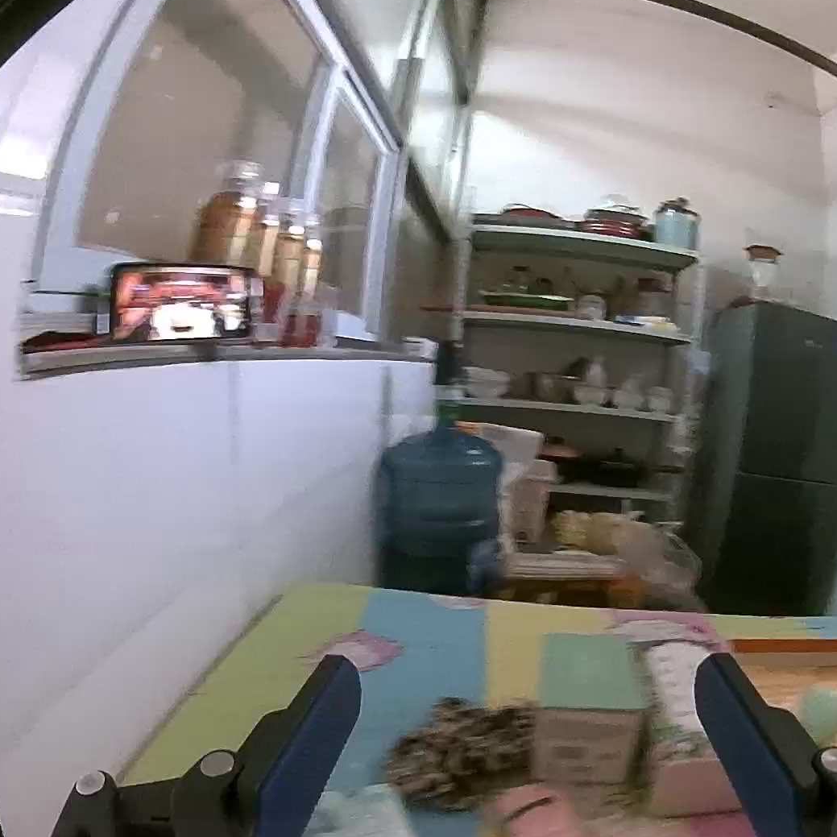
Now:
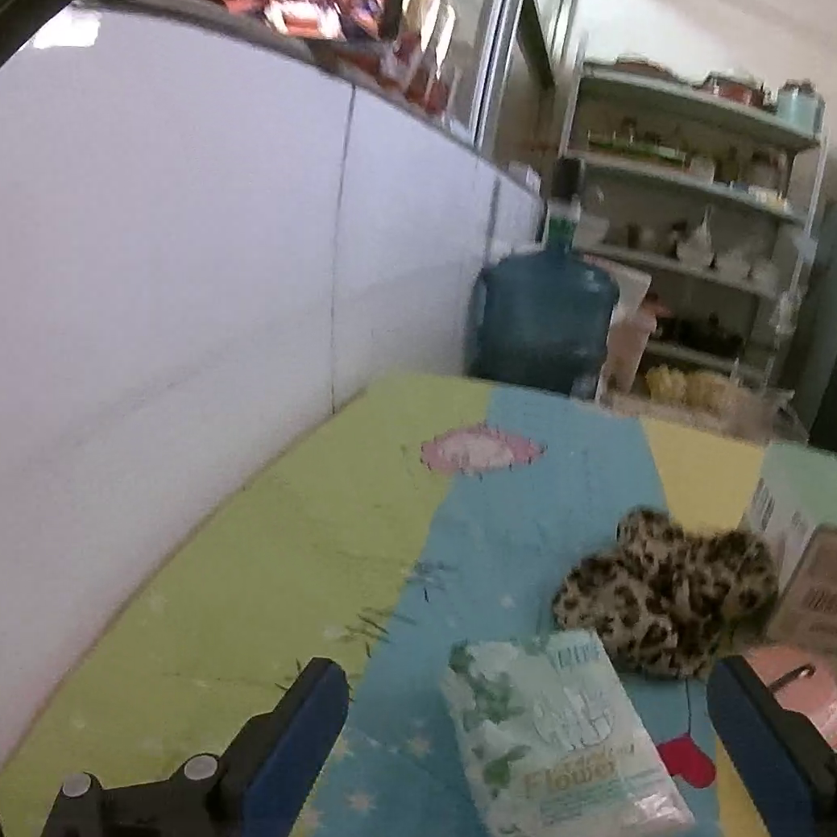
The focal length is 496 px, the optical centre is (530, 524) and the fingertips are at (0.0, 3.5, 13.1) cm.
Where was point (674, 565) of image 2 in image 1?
[453, 738]
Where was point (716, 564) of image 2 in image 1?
[489, 734]
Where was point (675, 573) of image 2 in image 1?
[451, 745]
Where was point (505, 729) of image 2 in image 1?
[331, 836]
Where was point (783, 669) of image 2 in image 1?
[522, 803]
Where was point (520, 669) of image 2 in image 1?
[343, 805]
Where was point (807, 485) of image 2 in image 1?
[552, 671]
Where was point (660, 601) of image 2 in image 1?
[445, 762]
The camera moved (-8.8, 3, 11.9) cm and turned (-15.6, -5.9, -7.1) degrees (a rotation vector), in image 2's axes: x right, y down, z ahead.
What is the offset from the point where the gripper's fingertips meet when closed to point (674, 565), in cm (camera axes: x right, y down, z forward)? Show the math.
In image 1: (453, 738)
Lens distortion: too large to triangulate
Depth: about 20.4 cm
Right of the camera: about 6.1 cm
Down from the camera: about 1.7 cm
From the fingertips = (right, down, depth) - fingertips = (6.1, 1.7, 20.4) - (0.0, 3.5, 13.1) = (6.1, -1.8, 7.3) cm
If I closed now, would that point be between the fingertips? no
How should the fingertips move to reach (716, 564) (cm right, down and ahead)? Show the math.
In image 1: (489, 734)
Lens distortion: small
Corrected for the turn = (489, 734) rotated by (15.6, 5.9, 7.1) degrees = (526, 585)
Disparity in x = 526 - 716 = -190 px
Pixels from centre = 526 - 530 = -4 px
Depth = (focal length * move right - pixels from centre * move ahead) / disparity = (496 * (-8.8) - (-4) * 11.9) / (-190) = (-4364.8 - (-47.6)) / (-190) = -4317.2 / (-190) = 22.7 cm
Right of the camera: about 9.0 cm
Down from the camera: about 1.9 cm
From the fingertips = (right, down, depth) - fingertips = (9.0, 1.9, 22.7) - (0.0, 3.5, 13.1) = (9.0, -1.6, 9.6) cm
If I closed now, would that point be between the fingertips? no
